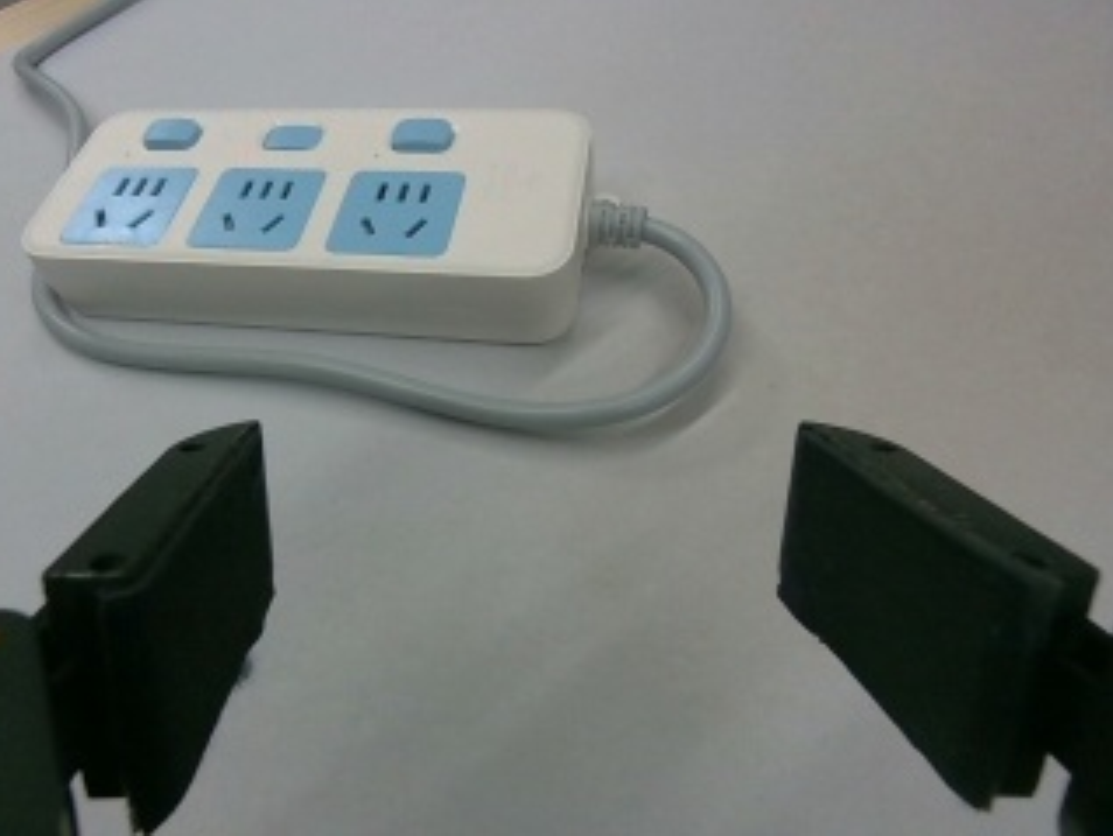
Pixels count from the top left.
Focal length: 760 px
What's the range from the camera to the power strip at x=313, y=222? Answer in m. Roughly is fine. 0.21 meters.
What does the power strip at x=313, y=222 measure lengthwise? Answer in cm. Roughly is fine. 17 centimeters.
